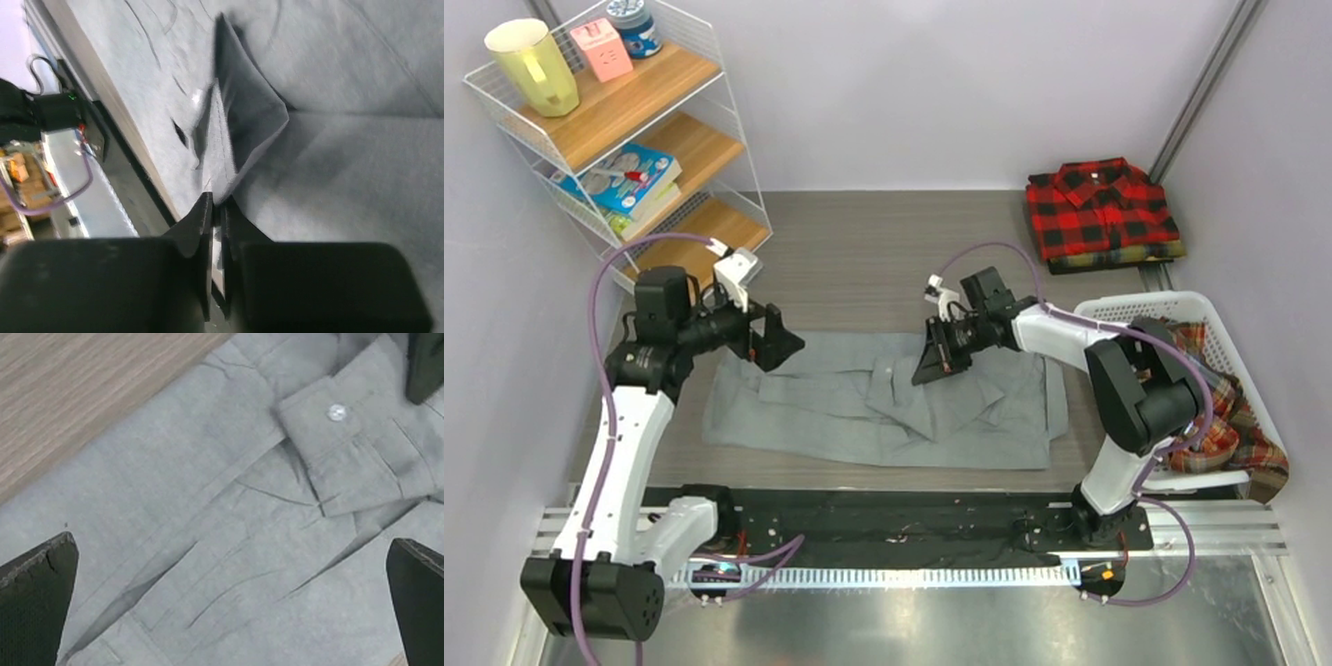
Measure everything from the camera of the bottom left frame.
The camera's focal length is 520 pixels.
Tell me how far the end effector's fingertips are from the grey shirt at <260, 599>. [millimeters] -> My estimate: 227 mm.
